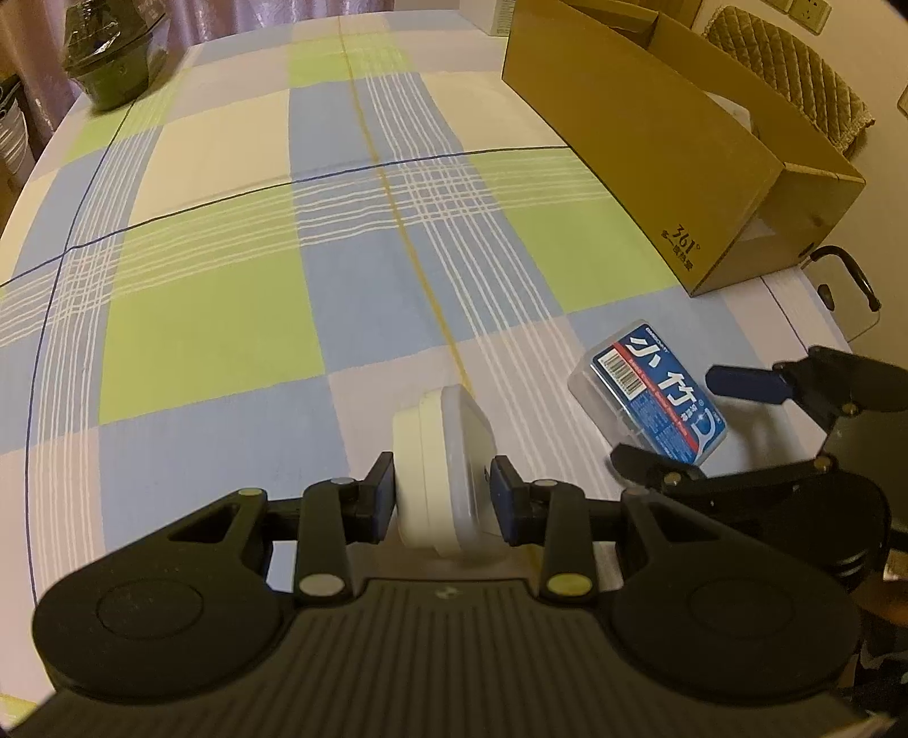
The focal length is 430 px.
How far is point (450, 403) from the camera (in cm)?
14.2
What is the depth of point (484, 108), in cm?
36.8
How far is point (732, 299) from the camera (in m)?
0.28
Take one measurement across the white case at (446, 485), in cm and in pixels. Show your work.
True span ≈ 5.7 cm
Opposite edges: (438, 389), (453, 559)
Span in pixels = √((453 - 438)² + (559 - 389)²) = 171 px
